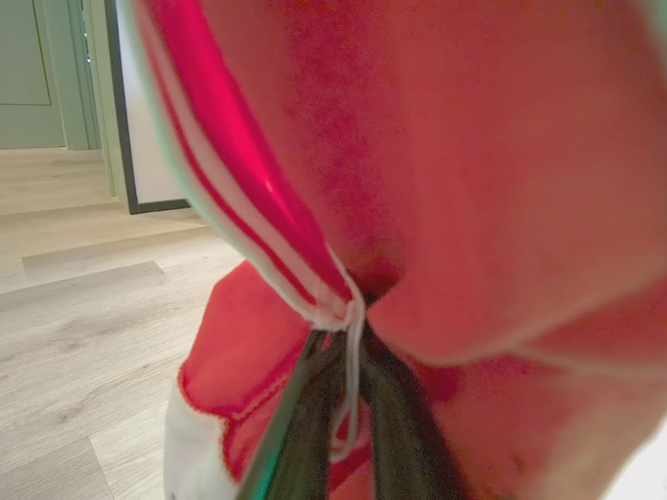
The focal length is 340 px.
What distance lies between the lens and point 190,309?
908 millimetres

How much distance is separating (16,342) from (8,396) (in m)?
0.152

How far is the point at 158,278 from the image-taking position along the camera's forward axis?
100.9 centimetres

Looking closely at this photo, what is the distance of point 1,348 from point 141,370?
0.292m

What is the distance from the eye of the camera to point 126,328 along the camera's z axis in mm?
812

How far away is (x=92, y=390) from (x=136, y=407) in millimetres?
97

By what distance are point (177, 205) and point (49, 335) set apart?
775 millimetres

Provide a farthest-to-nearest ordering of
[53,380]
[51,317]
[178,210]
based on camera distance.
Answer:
1. [178,210]
2. [51,317]
3. [53,380]

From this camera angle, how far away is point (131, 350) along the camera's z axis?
0.758 metres

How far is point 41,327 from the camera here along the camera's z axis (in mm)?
773

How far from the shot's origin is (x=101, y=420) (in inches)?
23.96

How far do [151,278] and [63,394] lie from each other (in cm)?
41.0

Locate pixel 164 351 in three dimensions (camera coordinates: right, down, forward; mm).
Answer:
(-370, 223, 768)

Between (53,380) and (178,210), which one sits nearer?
(53,380)

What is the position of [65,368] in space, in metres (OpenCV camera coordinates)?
(-0.530, 0.235, 0.689)

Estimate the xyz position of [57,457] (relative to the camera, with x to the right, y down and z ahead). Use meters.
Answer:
(-0.437, 0.328, 0.543)

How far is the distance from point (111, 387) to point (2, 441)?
0.554ft

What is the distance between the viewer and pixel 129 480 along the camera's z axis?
0.524 meters

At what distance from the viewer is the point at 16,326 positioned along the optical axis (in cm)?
75.0

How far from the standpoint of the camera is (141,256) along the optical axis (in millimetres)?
1095

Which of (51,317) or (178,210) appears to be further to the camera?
(178,210)

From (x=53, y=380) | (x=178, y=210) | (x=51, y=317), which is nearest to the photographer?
(x=53, y=380)
